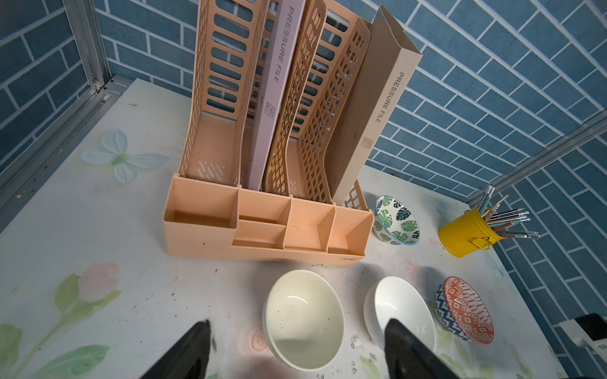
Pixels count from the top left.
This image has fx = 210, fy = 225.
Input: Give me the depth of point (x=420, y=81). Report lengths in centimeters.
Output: 50.2 centimeters
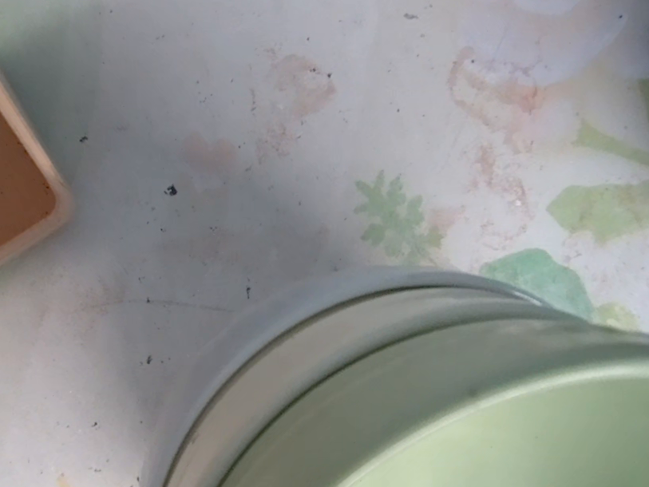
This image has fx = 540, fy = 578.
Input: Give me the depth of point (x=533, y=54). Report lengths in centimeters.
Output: 20.1 centimeters
